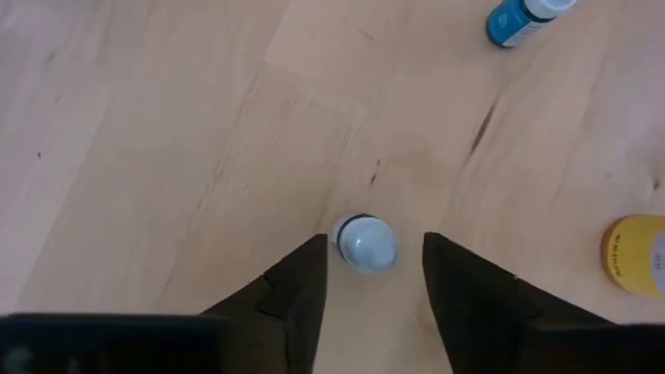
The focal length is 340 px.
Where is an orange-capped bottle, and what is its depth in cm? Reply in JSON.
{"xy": [635, 255], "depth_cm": 13.8}
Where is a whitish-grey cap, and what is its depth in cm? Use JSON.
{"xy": [363, 242], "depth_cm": 11.8}
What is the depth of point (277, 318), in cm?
7.3
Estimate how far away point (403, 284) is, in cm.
13.9
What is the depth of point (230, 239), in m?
0.132
